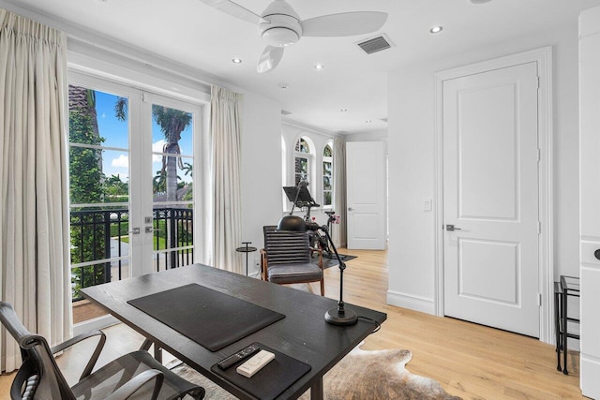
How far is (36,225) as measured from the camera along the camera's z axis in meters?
2.19

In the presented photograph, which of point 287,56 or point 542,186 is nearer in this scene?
point 542,186

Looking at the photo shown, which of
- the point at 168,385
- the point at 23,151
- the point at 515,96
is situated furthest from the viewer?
the point at 515,96

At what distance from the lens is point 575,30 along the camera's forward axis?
93.9 inches

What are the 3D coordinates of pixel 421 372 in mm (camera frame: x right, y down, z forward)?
(855, 1215, 2111)

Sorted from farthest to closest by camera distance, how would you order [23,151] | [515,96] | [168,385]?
1. [515,96]
2. [23,151]
3. [168,385]

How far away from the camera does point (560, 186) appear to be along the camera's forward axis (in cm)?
246

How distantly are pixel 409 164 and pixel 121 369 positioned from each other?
2.95 meters

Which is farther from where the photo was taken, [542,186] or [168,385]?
[542,186]

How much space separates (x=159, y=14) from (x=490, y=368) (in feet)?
11.7

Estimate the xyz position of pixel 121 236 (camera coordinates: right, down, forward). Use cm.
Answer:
(-176, 36, 295)

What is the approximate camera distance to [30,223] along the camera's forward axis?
2146 millimetres

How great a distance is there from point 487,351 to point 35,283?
3.48m

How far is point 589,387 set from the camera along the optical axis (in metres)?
1.84

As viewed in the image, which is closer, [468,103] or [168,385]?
[168,385]

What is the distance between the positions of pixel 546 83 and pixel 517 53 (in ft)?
1.19

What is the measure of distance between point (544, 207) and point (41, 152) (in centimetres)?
398

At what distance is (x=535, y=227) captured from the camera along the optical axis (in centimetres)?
257

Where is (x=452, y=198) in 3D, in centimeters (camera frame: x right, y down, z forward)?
(151, -2, 297)

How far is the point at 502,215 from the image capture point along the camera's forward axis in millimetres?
2717

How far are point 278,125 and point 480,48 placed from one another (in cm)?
264

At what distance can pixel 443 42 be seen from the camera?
2.68 meters

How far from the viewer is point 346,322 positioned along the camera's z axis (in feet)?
4.32
